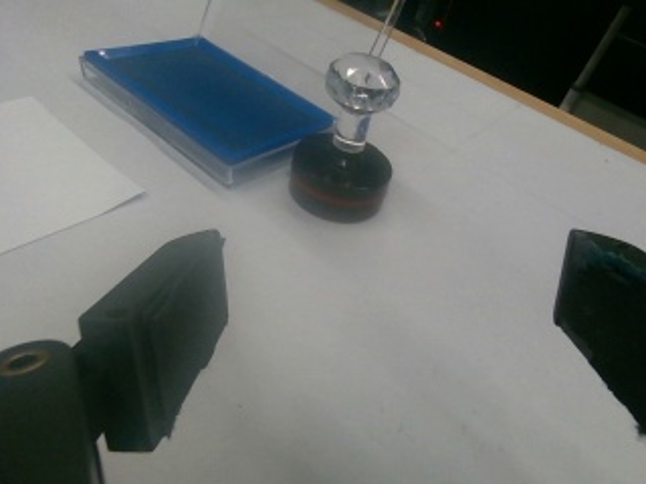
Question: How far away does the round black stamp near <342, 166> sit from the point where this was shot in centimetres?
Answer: 21.7

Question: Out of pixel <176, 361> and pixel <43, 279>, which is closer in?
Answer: pixel <176, 361>

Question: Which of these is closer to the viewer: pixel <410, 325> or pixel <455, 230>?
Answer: pixel <410, 325>

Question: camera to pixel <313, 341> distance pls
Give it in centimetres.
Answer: 17.2

